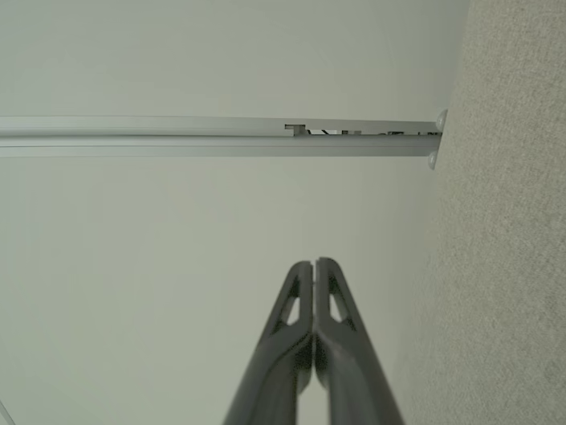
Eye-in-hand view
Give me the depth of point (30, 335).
approx. 771 mm
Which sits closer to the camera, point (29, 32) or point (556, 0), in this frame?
point (556, 0)
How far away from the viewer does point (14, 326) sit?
approx. 763 mm
